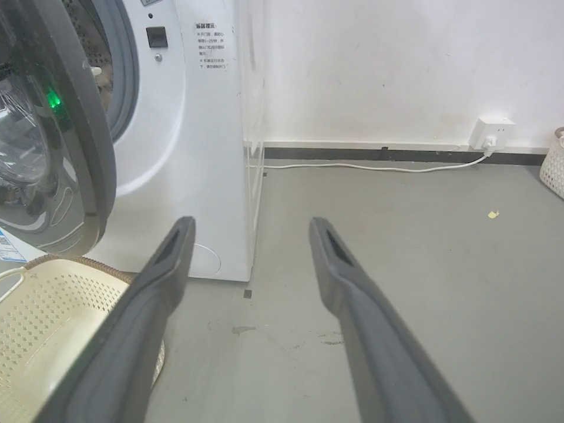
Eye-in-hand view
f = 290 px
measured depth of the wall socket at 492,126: 91.7 cm.
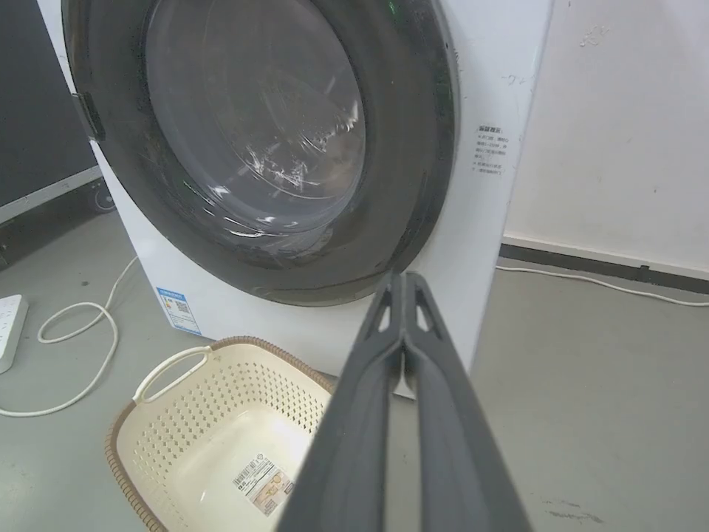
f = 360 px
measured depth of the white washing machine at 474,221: 38.7 cm.
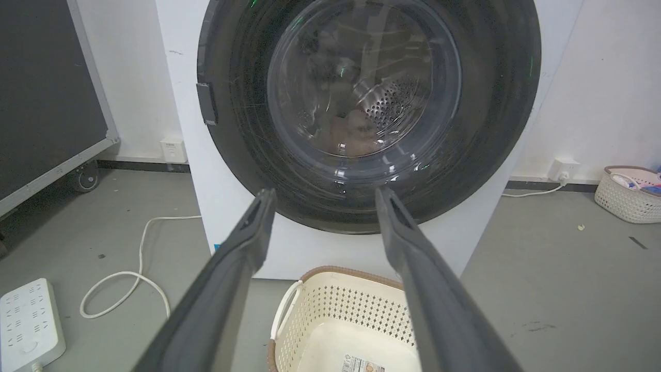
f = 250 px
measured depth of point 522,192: 109.1 cm.
